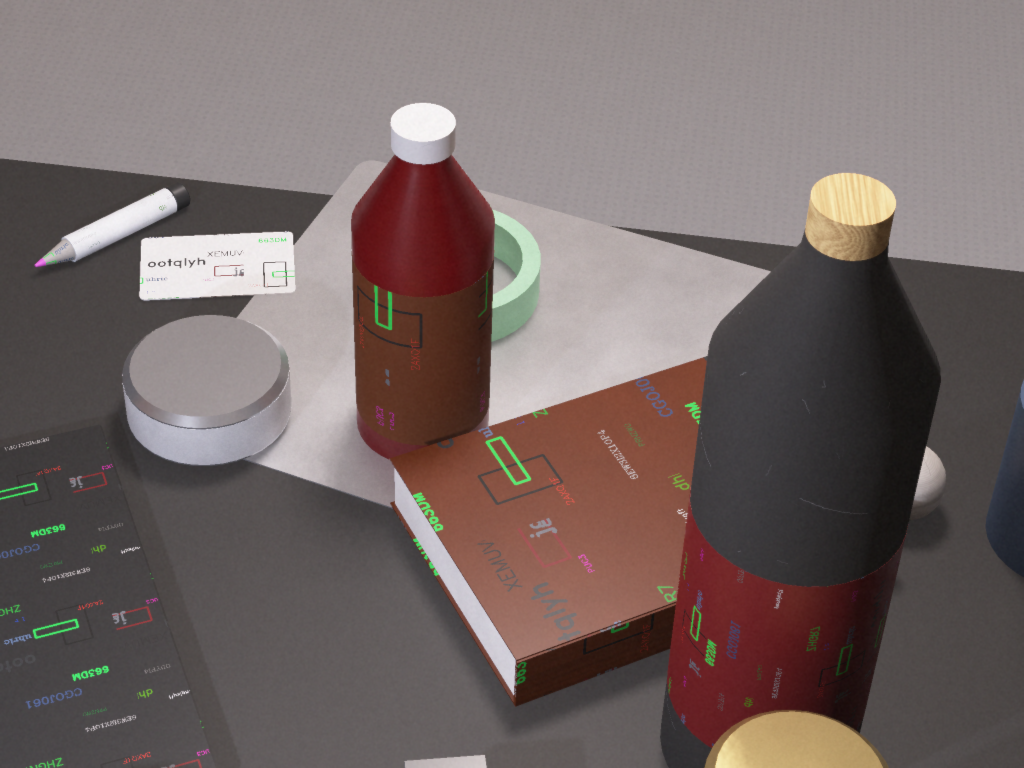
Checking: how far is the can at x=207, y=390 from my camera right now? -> 1058 mm
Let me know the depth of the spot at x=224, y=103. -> 2578 mm
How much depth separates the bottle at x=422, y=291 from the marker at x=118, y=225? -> 196 mm
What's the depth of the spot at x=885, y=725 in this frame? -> 960 mm
